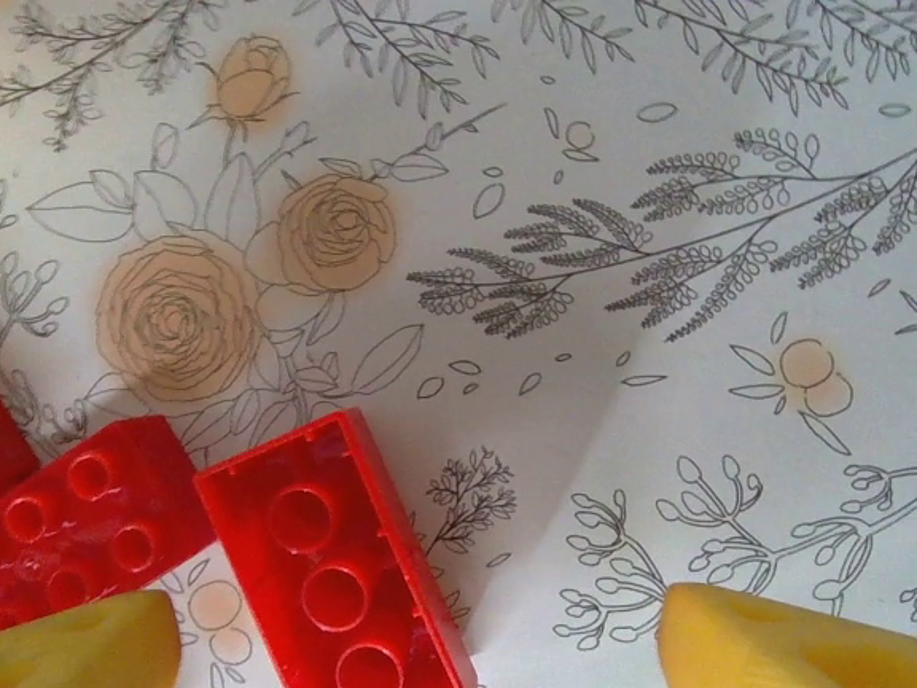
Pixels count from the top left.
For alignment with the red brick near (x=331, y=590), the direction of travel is left.
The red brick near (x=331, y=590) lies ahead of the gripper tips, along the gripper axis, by 2.3 cm.
